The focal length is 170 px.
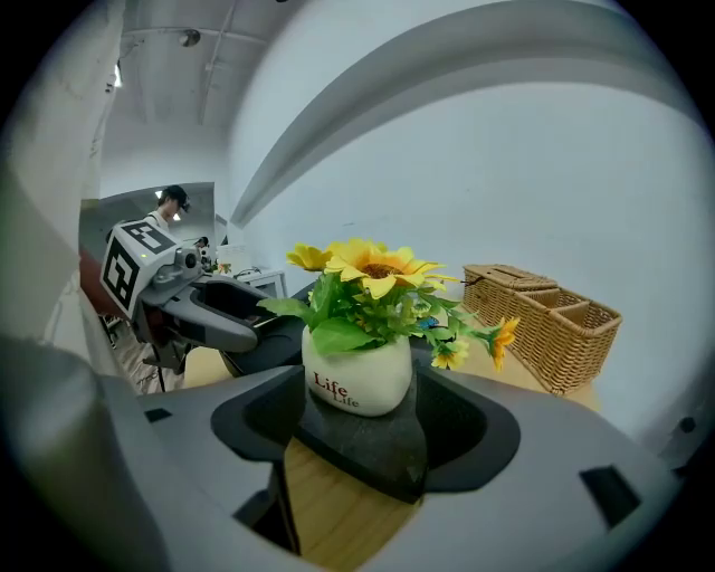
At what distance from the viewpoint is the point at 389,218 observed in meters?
0.538

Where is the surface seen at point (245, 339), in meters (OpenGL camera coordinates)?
(-0.102, -0.051, -0.132)

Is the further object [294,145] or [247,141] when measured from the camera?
[247,141]

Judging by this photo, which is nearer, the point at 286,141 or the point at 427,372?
the point at 427,372

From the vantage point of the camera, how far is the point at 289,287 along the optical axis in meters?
1.261

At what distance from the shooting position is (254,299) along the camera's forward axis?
0.204 meters

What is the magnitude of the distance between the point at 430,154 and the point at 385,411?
57.2 centimetres

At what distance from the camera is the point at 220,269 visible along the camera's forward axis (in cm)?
110.5

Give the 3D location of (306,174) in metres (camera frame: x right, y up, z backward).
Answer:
(-0.266, 0.558, -0.773)

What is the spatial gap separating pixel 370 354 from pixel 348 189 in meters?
0.652

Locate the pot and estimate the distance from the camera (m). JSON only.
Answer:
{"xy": [358, 379], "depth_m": 0.137}

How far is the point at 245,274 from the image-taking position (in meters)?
1.173

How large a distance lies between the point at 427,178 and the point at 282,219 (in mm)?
992

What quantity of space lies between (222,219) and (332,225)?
2349 millimetres

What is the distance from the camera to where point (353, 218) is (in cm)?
64.3

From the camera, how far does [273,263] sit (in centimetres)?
139.7

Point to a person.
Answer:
[170,202]

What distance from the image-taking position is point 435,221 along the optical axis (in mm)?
441

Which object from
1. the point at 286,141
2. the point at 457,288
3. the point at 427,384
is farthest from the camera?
the point at 286,141
